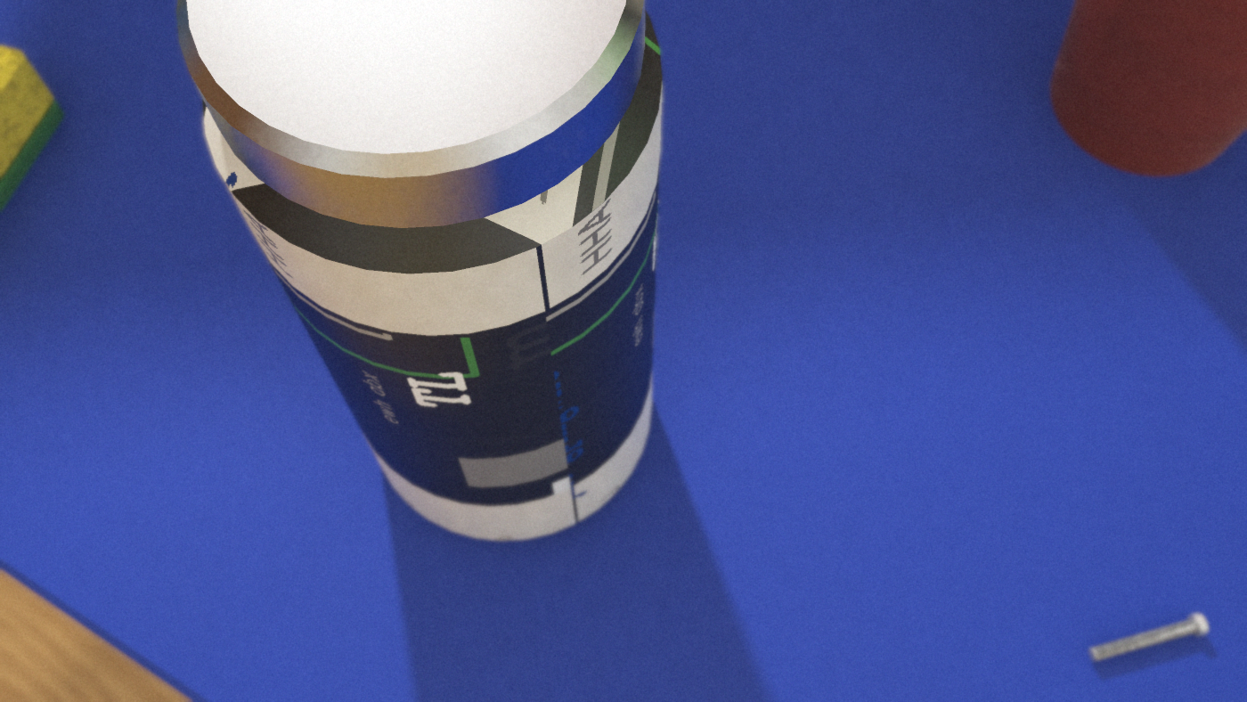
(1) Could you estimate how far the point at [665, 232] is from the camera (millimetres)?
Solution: Seen from the camera, the point at [665, 232] lies at a depth of 300 millimetres.
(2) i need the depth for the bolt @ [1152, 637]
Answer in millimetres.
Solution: The distance from the camera to the bolt @ [1152, 637] is 250 millimetres.
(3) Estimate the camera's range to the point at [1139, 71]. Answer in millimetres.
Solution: The depth of the point at [1139, 71] is 273 millimetres.
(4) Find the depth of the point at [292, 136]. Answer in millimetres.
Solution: From the viewpoint of this photo, the point at [292, 136] is 138 millimetres away.
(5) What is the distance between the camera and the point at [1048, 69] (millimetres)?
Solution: The camera is separated from the point at [1048, 69] by 322 millimetres.
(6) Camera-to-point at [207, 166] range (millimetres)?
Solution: The z-distance from the camera to the point at [207, 166] is 310 millimetres.
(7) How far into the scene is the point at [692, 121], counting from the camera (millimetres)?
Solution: In camera coordinates, the point at [692, 121] has a depth of 315 millimetres.
